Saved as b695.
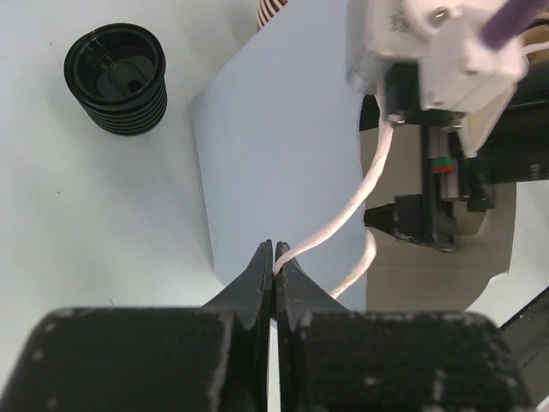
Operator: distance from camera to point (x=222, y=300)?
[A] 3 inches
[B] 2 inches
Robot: A
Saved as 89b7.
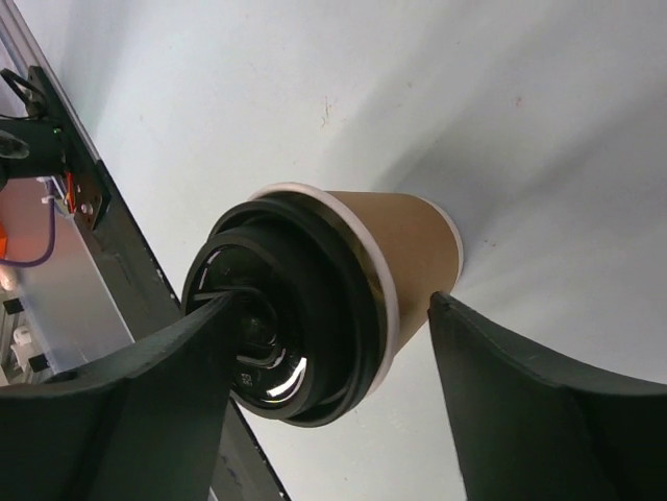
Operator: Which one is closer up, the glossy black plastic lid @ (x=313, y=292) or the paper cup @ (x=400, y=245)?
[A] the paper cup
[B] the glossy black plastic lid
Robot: B
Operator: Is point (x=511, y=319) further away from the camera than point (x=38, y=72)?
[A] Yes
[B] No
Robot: B
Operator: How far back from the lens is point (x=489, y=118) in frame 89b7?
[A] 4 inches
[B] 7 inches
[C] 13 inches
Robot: B
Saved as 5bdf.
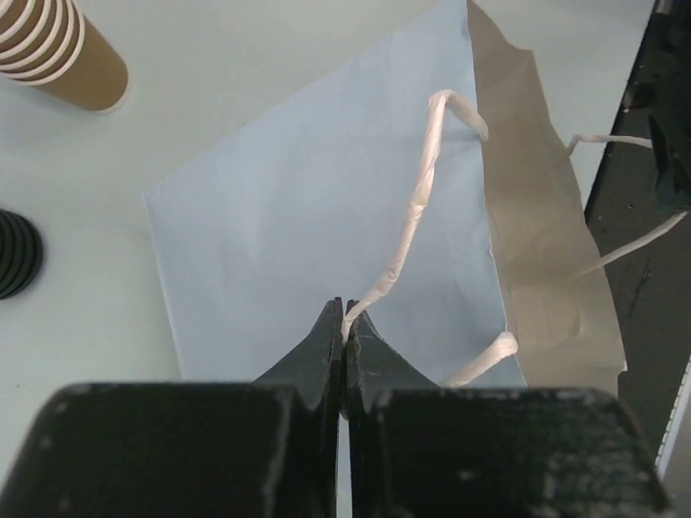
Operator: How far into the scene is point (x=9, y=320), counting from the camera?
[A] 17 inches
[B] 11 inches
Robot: A
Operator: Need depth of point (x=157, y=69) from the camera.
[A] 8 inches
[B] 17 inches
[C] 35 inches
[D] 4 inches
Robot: B
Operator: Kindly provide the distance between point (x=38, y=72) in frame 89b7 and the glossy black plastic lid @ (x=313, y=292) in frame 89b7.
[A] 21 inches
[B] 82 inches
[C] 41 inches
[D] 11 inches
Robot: A
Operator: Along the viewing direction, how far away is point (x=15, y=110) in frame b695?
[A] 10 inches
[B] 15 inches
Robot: B
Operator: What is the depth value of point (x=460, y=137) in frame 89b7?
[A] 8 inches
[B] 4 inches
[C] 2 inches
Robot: A
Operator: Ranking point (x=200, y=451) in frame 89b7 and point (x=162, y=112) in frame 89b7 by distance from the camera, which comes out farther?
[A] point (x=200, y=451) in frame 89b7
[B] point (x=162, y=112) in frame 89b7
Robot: B
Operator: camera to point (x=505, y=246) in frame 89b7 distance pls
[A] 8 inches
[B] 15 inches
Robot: A
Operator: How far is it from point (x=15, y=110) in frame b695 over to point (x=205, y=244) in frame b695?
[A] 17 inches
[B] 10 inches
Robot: B
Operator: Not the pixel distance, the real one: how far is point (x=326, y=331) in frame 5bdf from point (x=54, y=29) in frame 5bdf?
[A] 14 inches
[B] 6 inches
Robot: A
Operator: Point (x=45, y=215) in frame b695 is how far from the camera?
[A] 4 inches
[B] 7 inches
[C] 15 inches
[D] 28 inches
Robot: C
